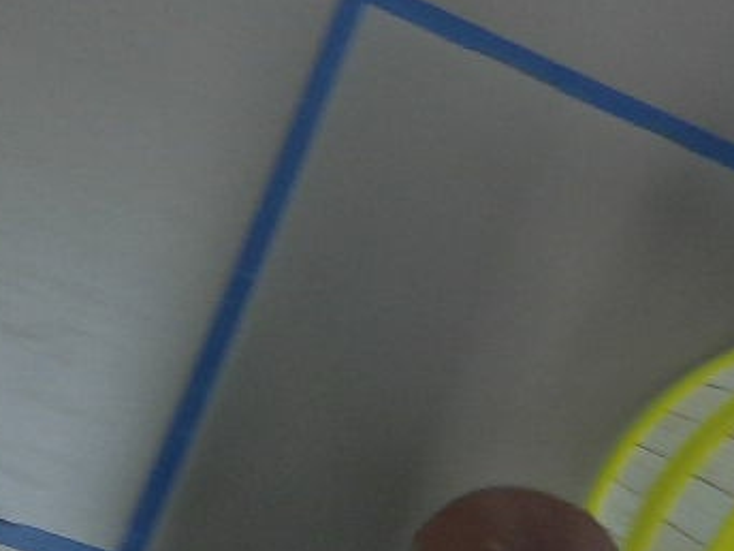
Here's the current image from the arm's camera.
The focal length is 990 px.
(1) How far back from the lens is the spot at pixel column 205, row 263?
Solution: Along the camera's viewing axis, the spot at pixel column 205, row 263 is 15.1 inches out.
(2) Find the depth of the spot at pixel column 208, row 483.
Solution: Looking through the camera, the spot at pixel column 208, row 483 is about 15.1 inches away.
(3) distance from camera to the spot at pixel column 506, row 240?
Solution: In camera coordinates, the spot at pixel column 506, row 240 has a depth of 15.5 inches.
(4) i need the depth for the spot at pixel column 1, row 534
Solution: The distance between the lens and the spot at pixel column 1, row 534 is 14.9 inches.
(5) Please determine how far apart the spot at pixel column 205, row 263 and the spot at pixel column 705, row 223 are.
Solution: Straight-line distance, the spot at pixel column 205, row 263 to the spot at pixel column 705, row 223: 7.9 inches.
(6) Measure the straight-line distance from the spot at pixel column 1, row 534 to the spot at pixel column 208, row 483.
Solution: The straight-line distance between the spot at pixel column 1, row 534 and the spot at pixel column 208, row 483 is 3.1 inches.
